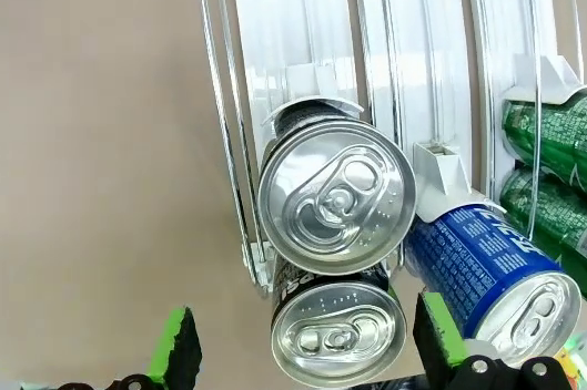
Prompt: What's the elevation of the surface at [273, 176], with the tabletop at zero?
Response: It's 4.8 in up.

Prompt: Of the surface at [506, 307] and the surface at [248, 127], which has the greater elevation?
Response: It's the surface at [506, 307].

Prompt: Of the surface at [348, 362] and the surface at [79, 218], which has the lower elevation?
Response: The surface at [79, 218] is lower.

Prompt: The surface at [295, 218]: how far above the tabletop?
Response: Its height is 4.9 in.

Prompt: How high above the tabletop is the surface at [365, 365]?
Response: Its height is 4.9 in.

